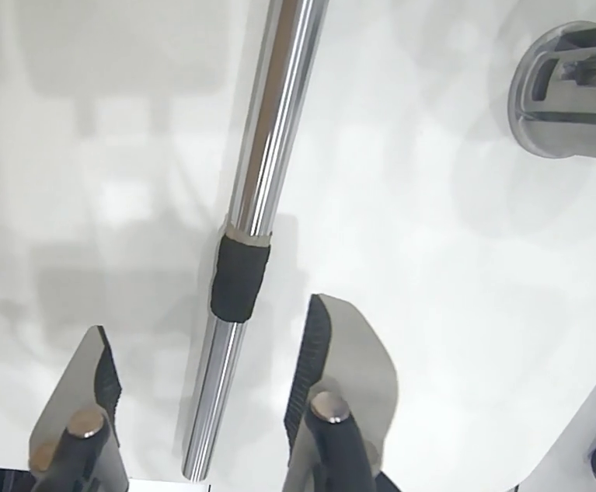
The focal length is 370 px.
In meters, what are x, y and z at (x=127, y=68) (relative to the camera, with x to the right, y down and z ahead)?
(-0.060, -0.062, 0.131)

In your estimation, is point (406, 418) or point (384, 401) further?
point (406, 418)

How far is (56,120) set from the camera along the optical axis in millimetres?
130

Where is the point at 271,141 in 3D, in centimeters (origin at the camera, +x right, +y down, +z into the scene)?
(-1.1, -3.5, 14.0)

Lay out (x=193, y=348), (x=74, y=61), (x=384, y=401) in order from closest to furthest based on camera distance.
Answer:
1. (x=384, y=401)
2. (x=74, y=61)
3. (x=193, y=348)

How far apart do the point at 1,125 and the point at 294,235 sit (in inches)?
4.76

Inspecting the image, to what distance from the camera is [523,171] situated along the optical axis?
0.575ft

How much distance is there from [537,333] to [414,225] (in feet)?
0.30

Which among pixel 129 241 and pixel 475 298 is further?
pixel 475 298

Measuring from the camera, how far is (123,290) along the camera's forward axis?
6.06 inches

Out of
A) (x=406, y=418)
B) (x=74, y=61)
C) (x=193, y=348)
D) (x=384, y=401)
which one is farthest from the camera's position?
(x=406, y=418)

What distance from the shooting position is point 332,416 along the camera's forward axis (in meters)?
0.08

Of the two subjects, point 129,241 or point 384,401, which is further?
point 129,241

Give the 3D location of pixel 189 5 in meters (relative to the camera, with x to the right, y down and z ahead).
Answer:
(-0.036, -0.079, 0.130)

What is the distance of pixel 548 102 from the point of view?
0.496ft

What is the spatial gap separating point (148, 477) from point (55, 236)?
0.488 ft

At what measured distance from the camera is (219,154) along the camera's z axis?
0.15m

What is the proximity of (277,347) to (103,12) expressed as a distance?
0.15 meters

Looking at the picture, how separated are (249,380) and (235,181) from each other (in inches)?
3.86

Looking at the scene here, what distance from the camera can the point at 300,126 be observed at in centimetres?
15.1

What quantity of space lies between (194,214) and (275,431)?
12.6 cm

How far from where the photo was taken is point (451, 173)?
16.9 centimetres

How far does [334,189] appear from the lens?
0.16 metres
